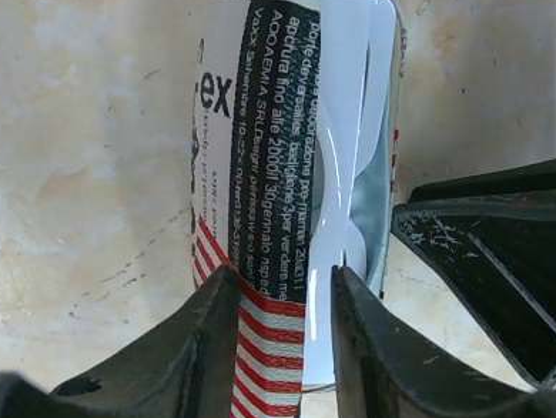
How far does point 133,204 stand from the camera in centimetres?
21.3

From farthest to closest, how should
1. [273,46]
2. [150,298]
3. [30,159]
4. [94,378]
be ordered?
[150,298]
[30,159]
[273,46]
[94,378]

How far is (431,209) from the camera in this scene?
196 mm

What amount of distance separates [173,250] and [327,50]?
3.89 inches

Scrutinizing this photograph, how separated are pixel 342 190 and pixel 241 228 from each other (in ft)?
0.172

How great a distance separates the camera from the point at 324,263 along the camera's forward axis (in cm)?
19.0

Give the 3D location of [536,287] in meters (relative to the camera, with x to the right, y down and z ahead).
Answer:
(0.082, 0.025, 0.175)

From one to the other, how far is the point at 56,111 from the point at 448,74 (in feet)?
0.485

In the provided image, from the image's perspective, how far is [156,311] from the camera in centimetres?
22.7

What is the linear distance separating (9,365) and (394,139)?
0.175 meters

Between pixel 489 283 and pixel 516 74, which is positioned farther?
pixel 516 74

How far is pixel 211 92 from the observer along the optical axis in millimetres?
144

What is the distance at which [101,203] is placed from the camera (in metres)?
0.210

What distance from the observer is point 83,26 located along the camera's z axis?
0.192 m

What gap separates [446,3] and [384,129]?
0.226 feet

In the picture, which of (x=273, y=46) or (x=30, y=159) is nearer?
(x=273, y=46)

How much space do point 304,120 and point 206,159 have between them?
1.30 inches

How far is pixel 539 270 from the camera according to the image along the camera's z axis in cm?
17.2

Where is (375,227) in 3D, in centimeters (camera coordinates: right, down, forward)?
(3.2, 0.6, 18.3)

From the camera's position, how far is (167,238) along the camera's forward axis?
8.61 inches

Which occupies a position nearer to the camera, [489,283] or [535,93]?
[489,283]

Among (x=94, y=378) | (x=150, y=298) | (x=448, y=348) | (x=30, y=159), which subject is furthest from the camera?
(x=448, y=348)

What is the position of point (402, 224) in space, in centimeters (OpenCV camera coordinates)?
(4.7, 0.6, 20.9)
